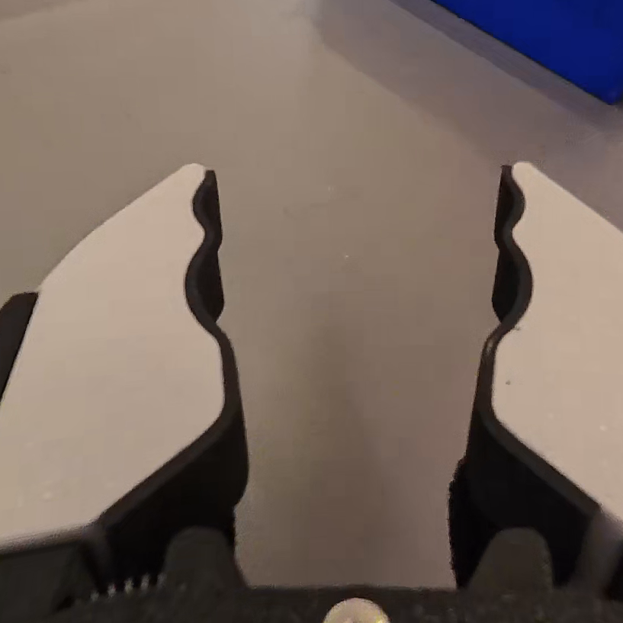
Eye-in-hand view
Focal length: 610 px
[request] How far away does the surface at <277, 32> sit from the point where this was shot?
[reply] The surface at <277, 32> has a depth from the camera of 37.3 cm.
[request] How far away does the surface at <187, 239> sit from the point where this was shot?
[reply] The surface at <187, 239> has a depth from the camera of 10.3 cm.
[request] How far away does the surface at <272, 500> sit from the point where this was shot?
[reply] The surface at <272, 500> has a depth from the camera of 21.7 cm.
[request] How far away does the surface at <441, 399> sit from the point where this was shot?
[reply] The surface at <441, 399> has a depth from the camera of 24.5 cm.
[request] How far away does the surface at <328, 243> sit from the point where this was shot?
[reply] The surface at <328, 243> has a depth from the camera of 28.1 cm.
